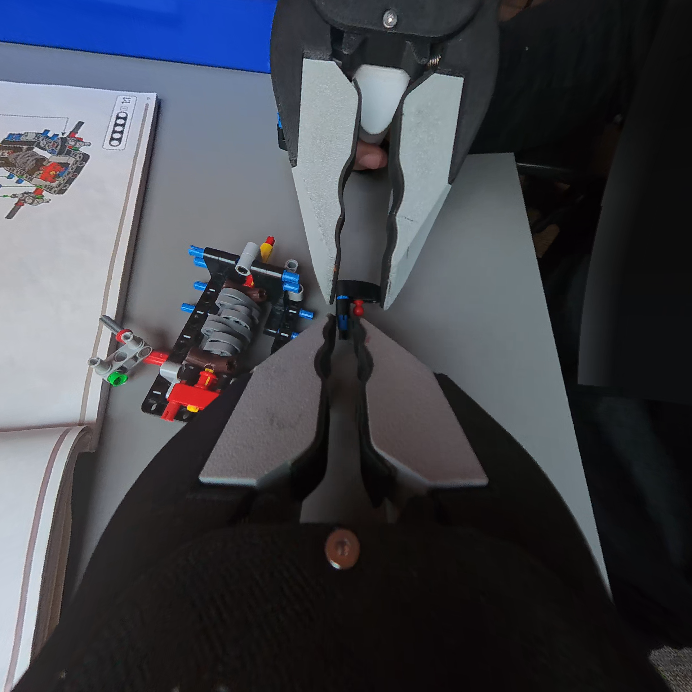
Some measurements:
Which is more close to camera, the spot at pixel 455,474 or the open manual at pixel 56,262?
the spot at pixel 455,474

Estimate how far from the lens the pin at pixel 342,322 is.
approx. 14.7 cm

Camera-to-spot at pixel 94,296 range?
approx. 16.2 cm

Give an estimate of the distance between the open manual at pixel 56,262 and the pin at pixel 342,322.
approx. 16.9 cm

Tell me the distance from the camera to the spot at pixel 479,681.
approx. 3.7 cm

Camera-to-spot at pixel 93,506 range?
approx. 12.9 cm

